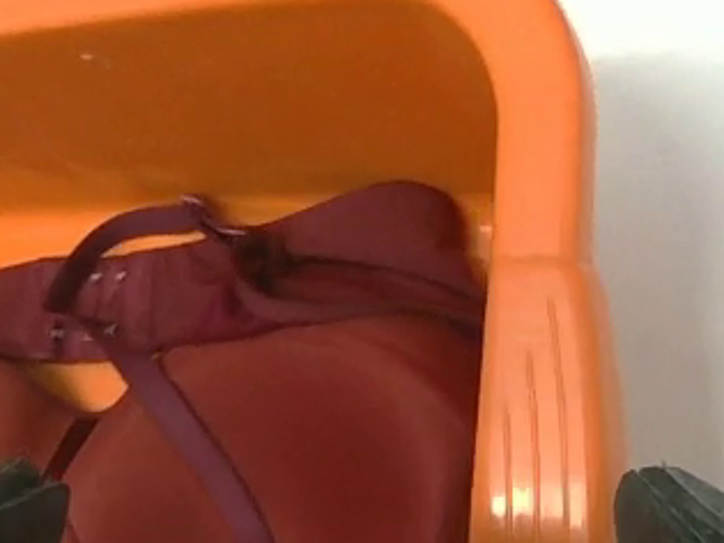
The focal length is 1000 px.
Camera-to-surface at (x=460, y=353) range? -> 26.3 cm
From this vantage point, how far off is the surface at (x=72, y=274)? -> 34.5 cm
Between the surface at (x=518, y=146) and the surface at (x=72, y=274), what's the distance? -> 20.8 cm
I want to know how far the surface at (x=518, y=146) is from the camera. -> 18.2 cm
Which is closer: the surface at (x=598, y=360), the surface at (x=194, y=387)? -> the surface at (x=598, y=360)
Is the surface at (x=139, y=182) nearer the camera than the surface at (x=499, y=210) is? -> no
